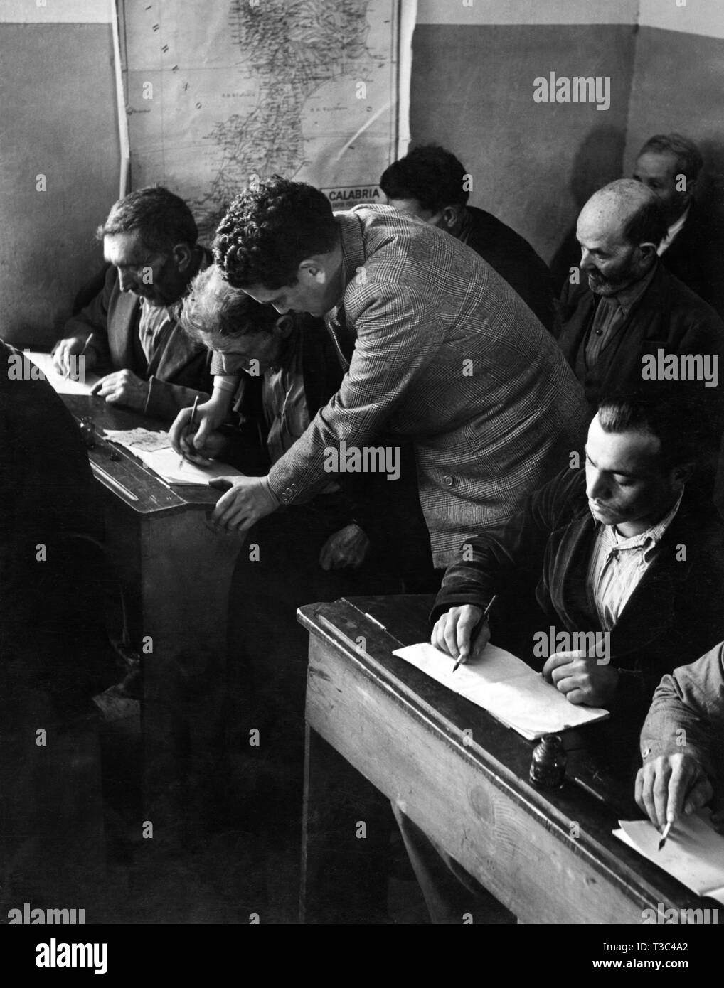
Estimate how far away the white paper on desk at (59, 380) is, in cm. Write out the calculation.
Edge pixels: (22, 353), (93, 387)
Physical size ≈ 23.8 cm
Size in pixels = sqrt((93 - 22)^2 + (387 - 353)^2) = 79 px
Focal length ≈ 1060 px
Depth = focal length * physical size / size in pixels = 1060 * 23.8 / 79 = 319.3 cm
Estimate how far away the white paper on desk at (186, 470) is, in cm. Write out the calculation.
Edge pixels: (128, 449), (226, 478)
Physical size ≈ 29.1 cm
Size in pixels = sqrt((226 - 128)^2 + (478 - 449)^2) = 102 px
Depth = focal length * physical size / size in pixels = 1060 * 29.1 / 102 = 302.4 cm
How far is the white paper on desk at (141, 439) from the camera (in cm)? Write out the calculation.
Edge pixels: (107, 437), (170, 441)
Physical size ≈ 18.6 cm
Size in pixels = sqrt((170 - 107)^2 + (441 - 437)^2) = 63 px
Depth = focal length * physical size / size in pixels = 1060 * 18.6 / 63 = 313.0 cm
